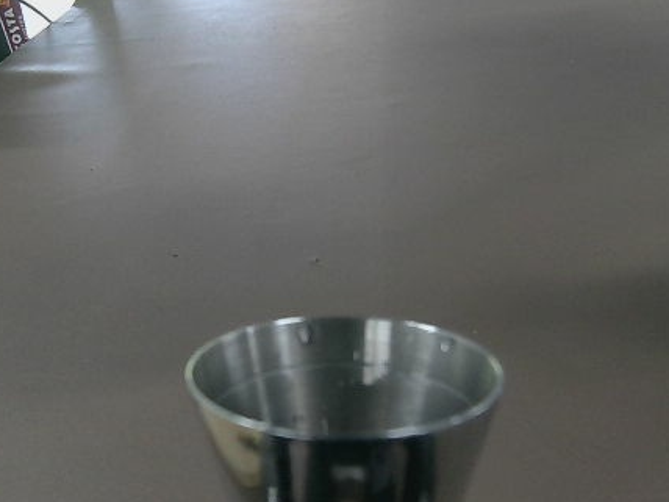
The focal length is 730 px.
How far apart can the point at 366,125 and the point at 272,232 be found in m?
0.172

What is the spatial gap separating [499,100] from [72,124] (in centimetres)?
39.8

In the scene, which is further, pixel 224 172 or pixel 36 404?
pixel 224 172

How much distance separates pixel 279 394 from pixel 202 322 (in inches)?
11.28

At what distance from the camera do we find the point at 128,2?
3.512 ft

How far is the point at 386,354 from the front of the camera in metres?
0.136

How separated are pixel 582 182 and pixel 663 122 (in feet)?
0.369

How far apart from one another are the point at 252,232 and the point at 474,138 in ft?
0.657

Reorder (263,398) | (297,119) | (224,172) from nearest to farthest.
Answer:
(263,398), (224,172), (297,119)

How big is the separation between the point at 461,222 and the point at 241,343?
361 millimetres

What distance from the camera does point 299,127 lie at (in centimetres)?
62.4

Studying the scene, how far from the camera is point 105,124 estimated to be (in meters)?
0.676

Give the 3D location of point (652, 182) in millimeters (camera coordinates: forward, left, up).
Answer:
(494, -209, 46)

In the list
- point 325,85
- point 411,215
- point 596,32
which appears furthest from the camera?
point 596,32

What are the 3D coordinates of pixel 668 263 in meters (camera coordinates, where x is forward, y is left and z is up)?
(0.421, -0.186, -0.007)

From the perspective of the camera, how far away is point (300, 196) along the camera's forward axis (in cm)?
52.2

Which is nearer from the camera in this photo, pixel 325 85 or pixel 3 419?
pixel 3 419

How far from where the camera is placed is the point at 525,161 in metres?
0.535

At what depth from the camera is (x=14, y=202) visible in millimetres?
558

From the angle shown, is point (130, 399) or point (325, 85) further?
point (325, 85)

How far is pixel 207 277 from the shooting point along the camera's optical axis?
449 mm

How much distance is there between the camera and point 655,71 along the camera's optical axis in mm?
646

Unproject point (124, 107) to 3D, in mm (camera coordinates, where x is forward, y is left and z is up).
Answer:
(706, 209, 143)
